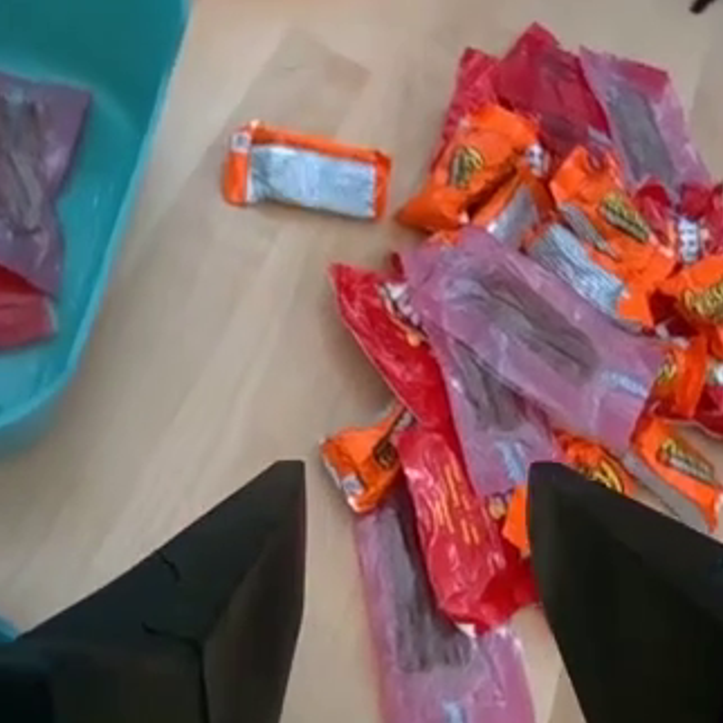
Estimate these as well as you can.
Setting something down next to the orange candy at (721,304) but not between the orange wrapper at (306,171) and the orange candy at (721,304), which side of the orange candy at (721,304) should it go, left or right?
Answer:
right
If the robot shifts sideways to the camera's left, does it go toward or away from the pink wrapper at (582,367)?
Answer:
away from
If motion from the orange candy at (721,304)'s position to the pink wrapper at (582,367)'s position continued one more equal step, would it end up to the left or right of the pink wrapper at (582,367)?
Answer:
left
